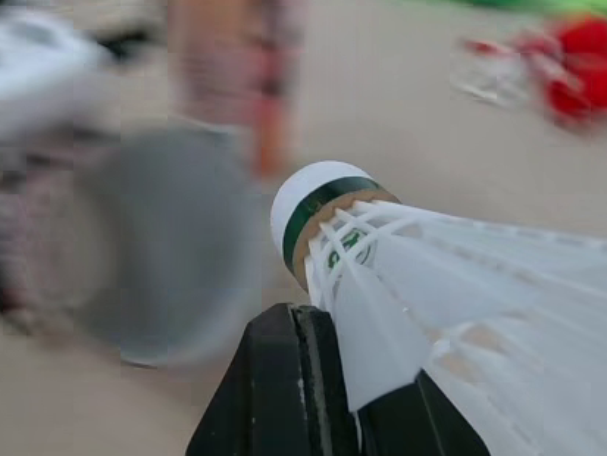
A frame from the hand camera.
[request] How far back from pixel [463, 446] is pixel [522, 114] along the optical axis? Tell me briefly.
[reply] Pixel [522, 114] is 0.403 m farther back.
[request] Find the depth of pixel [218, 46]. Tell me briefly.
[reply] Roughly 0.291 m.
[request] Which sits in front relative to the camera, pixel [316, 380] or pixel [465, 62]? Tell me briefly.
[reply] Pretty sure it's pixel [316, 380].
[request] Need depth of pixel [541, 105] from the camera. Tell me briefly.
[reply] About 0.482 m from the camera.
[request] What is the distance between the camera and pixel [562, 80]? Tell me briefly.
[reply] 0.488 m or so.
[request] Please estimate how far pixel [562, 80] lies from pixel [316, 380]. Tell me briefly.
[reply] About 0.489 m apart.
